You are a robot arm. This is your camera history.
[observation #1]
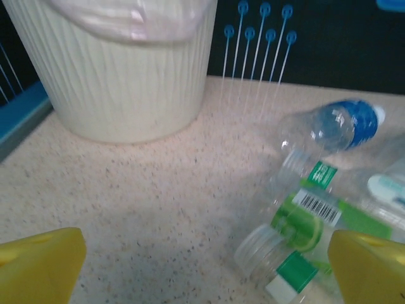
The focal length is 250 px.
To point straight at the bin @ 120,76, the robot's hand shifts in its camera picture up.
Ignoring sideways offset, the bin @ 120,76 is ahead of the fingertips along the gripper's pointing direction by 184mm.
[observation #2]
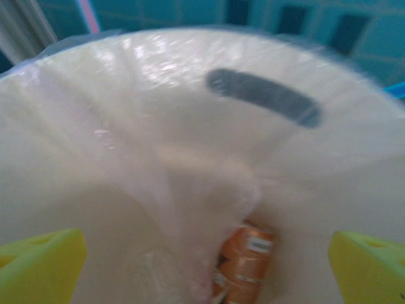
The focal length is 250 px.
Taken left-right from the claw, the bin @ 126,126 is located 67mm to the left.
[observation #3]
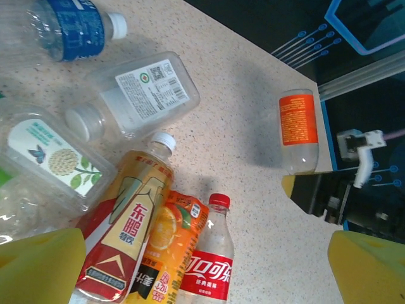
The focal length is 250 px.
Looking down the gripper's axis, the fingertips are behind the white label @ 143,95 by 217mm.
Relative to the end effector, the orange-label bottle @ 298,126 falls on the right.
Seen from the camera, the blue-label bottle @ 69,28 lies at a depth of 239mm.
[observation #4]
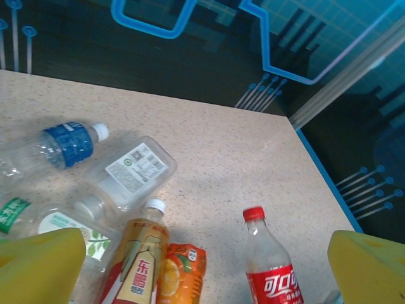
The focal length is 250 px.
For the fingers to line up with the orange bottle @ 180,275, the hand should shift 32mm to the left.
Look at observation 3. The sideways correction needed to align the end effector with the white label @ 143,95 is 75mm to the left.
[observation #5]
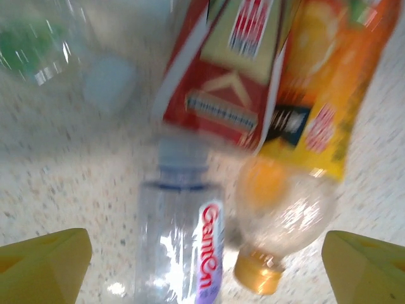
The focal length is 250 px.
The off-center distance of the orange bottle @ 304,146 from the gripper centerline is 54mm to the right.
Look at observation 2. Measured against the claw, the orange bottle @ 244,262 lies right.
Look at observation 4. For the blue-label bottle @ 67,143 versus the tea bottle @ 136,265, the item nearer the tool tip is the tea bottle.
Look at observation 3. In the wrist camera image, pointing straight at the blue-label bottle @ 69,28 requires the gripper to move up.
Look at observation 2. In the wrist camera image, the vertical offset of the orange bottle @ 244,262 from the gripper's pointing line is 160mm down.
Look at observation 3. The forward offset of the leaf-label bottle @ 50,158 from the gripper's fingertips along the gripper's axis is 109mm.
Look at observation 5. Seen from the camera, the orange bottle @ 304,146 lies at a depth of 136mm.
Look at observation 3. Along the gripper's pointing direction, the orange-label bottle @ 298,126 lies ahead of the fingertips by 280mm.
